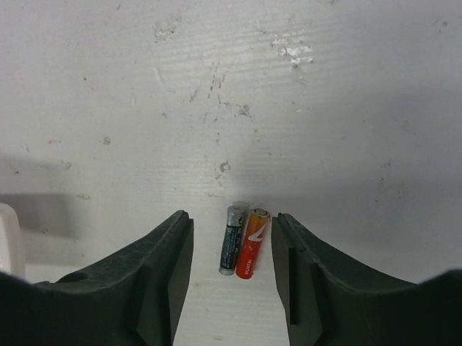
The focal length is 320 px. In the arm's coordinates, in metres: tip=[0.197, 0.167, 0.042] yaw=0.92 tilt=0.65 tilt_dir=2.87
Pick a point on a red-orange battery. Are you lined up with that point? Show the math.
Red-orange battery: at (259, 216)
Going straight down, the gripper lands at: (250, 191)
Offset right in the picture ≈ 0.007 m
Offset up in the picture ≈ -0.011 m
Picture right, in the arm's axes = (cos(yaw), sin(yaw)) = (cos(0.92), sin(0.92)) = (0.606, 0.796)
Picture up, in the arm's axes = (-sin(yaw), cos(yaw)) = (-0.796, 0.606)
Move = offset right · picture right + offset up · picture up = 0.007 · (0.606, 0.796) + (-0.011) · (-0.796, 0.606) = (0.013, -0.001) m
Target = tip + move = (0.197, 0.167) + (0.013, -0.001) = (0.210, 0.166) m
Length of the move = √(0.013² + (-0.001)²) = 0.013 m
Lined up (within 0.02 m)? 0.013 < 0.02, so yes
